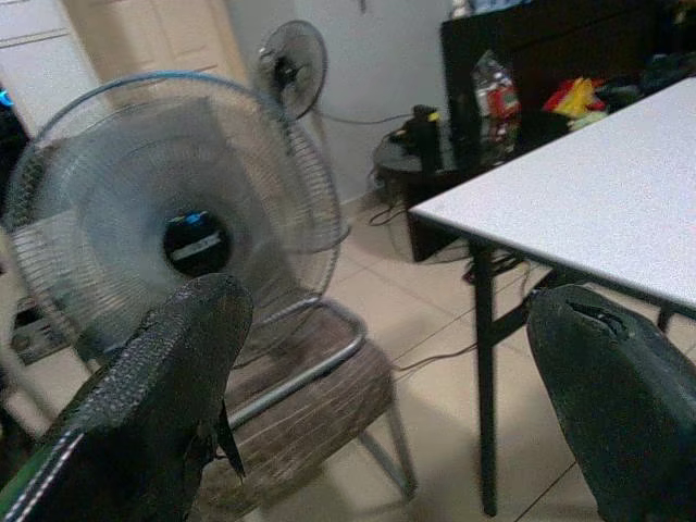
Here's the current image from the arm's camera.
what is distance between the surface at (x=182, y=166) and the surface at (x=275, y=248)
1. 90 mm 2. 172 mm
2
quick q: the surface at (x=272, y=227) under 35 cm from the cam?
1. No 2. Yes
1
